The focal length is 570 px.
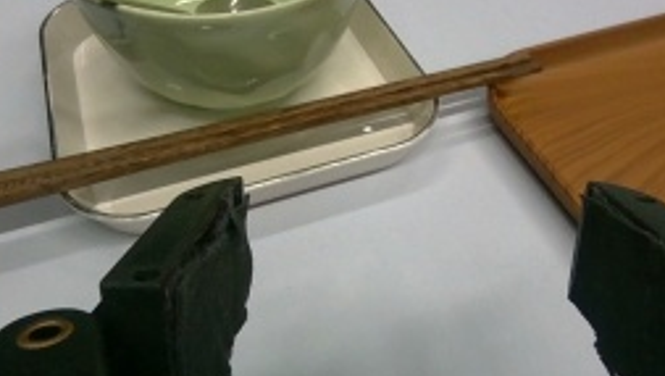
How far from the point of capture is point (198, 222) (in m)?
0.087

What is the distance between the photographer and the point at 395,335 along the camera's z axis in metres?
0.186

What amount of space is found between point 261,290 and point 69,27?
171mm

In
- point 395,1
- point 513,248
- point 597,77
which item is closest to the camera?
point 513,248

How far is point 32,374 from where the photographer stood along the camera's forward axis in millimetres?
62

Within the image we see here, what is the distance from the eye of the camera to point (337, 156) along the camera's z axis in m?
0.236

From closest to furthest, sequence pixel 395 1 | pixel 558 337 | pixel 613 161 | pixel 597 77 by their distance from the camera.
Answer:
pixel 558 337 < pixel 613 161 < pixel 597 77 < pixel 395 1

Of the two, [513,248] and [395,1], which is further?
[395,1]

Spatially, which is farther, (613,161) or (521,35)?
(521,35)

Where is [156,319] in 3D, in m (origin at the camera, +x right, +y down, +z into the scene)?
(-0.021, 0.016, 0.070)

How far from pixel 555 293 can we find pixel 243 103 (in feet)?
0.458

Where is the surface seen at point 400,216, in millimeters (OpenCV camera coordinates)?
(26, 11, 219)

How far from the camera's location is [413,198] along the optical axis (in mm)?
224

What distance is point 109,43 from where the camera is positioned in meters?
0.215

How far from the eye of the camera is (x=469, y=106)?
0.260 meters

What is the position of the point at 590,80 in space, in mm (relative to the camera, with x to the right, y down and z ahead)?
(122, -51, 266)

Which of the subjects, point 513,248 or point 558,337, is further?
point 513,248

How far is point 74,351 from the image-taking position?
0.214 feet

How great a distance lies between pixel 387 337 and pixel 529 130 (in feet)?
0.379

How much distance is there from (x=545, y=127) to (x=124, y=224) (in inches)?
6.87

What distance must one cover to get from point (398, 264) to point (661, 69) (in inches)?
6.88

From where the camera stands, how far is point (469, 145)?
0.243 m

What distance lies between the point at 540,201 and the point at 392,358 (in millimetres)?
91
